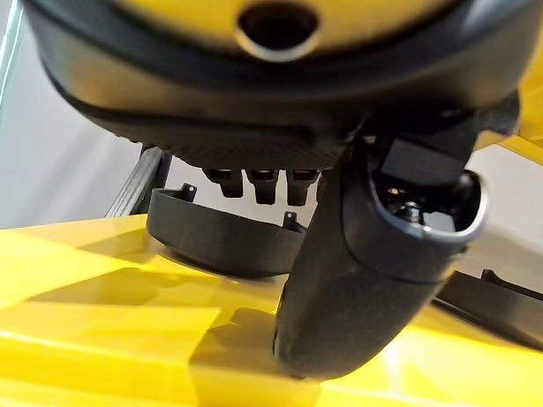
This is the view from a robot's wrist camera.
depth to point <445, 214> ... 2.4 inches
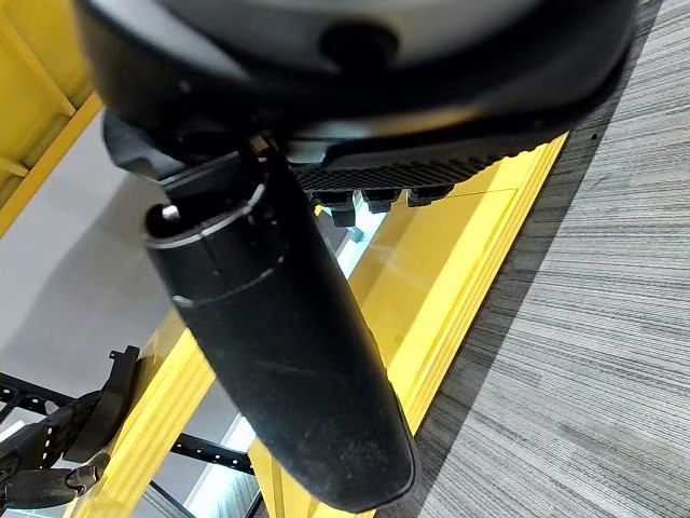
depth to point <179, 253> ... 2.5 inches
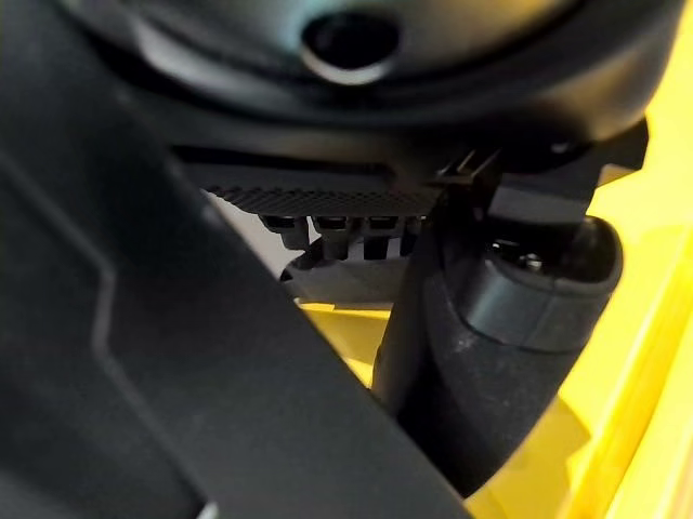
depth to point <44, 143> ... 1.5 inches
